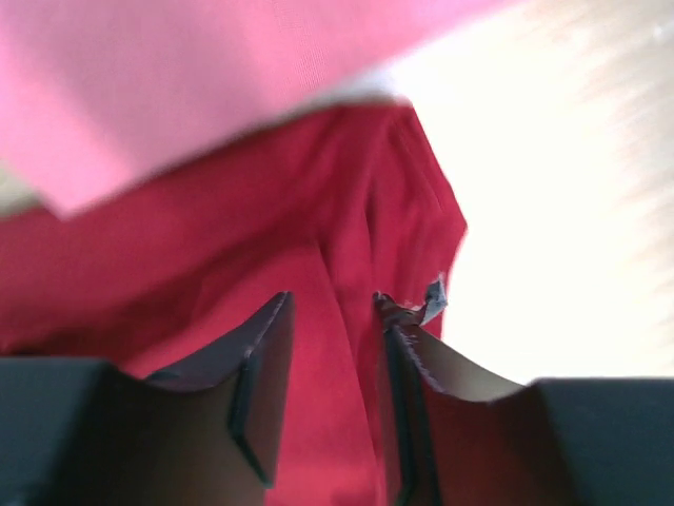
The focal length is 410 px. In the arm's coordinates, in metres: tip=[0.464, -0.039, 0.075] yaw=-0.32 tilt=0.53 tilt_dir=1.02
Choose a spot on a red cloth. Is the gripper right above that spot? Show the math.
Red cloth: pixel (331, 208)
Spot straight below the gripper: (320, 258)
Error right in the picture ~ 0.005 m
Error up in the picture ~ 0.024 m
Picture right, in the arm's axes = (cos(yaw), sin(yaw)) = (cos(-0.32), sin(-0.32)) = (0.949, -0.315)
Picture up, in the arm's axes = (-sin(yaw), cos(yaw)) = (0.315, 0.949)
Move = error right * picture right + error up * picture up = 0.005 * (0.949, -0.315) + 0.024 * (0.315, 0.949) = (0.012, 0.021) m
New position = tip + move = (0.464, -0.039) + (0.012, 0.021) = (0.476, -0.018) m
Distance to move = sqrt(0.012**2 + 0.021**2) = 0.024 m
Lined up (within 0.02 m)? 0.024 >= 0.02, so no
